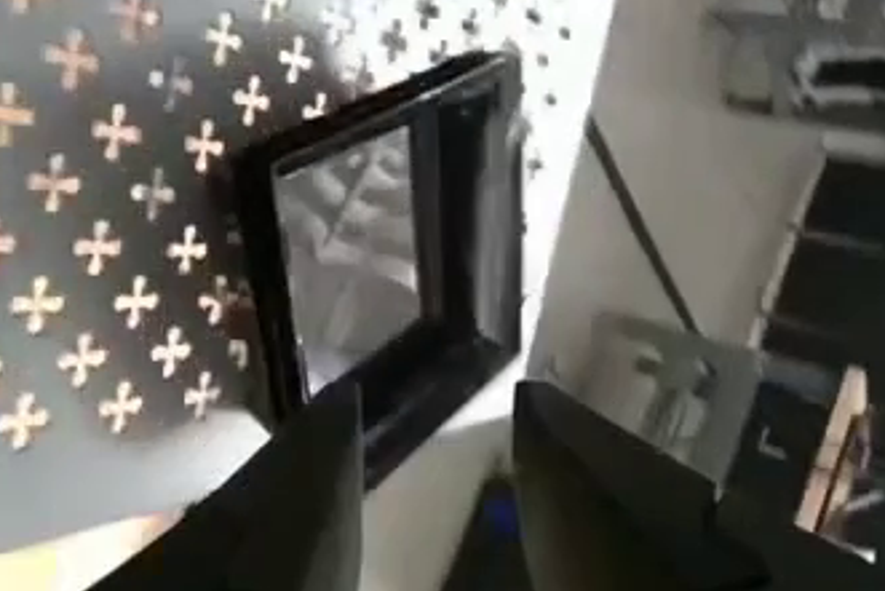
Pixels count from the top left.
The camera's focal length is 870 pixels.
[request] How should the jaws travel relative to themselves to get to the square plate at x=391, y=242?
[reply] Approximately 0.7 cm left, 0.1 cm up and 7.5 cm forward.
